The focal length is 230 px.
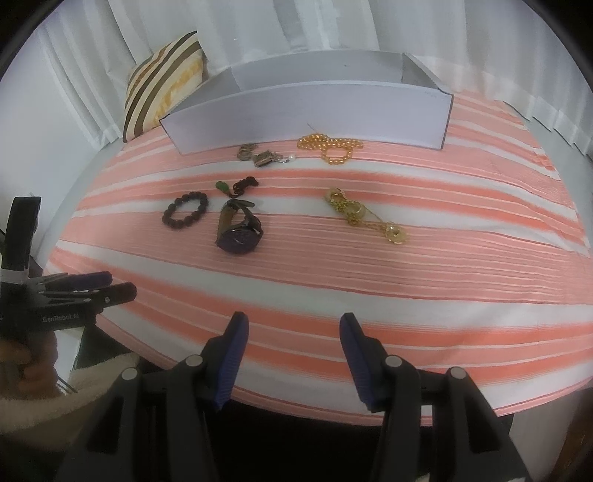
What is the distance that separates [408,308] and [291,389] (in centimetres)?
12.1

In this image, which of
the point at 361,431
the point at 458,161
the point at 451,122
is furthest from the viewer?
the point at 451,122

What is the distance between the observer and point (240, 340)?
0.329 ft

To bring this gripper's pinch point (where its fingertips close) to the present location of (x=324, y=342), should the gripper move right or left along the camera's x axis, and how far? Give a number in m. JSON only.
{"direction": "right", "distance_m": 0.025}

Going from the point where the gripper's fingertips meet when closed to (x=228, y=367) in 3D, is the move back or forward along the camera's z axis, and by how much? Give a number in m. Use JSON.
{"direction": "back", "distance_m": 0.049}

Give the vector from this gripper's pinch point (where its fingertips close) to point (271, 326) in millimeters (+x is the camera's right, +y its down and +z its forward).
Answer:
(-21, 27, 66)

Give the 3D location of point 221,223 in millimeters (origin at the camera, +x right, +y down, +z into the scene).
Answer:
(-82, -37, 249)

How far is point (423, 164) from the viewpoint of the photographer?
258 millimetres

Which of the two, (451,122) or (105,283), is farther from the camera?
(451,122)

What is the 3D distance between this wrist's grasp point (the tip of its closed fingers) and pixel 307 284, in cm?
8.1

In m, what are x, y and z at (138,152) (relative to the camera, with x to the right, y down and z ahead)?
(-0.454, -0.302, 0.504)

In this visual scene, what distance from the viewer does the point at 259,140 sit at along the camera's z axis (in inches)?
13.61

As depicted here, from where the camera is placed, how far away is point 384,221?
0.743 ft

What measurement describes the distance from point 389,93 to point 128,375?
356 millimetres

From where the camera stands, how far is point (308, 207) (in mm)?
255

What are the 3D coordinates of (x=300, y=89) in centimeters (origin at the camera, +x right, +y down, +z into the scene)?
(0.9, -22.5, 24.8)

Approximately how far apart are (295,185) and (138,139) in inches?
27.49

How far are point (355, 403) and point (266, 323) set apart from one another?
0.344 feet

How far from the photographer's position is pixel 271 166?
12.14 inches

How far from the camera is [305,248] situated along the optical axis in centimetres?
22.9

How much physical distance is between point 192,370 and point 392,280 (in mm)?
178

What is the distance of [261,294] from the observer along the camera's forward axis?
213mm

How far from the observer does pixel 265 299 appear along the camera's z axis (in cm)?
21.0

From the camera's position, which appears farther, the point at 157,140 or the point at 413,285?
the point at 157,140

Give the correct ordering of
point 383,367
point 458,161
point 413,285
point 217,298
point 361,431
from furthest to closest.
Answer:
point 458,161
point 217,298
point 413,285
point 361,431
point 383,367

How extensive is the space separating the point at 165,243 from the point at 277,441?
10.65 inches

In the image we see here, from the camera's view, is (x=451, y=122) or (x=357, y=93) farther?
(x=451, y=122)
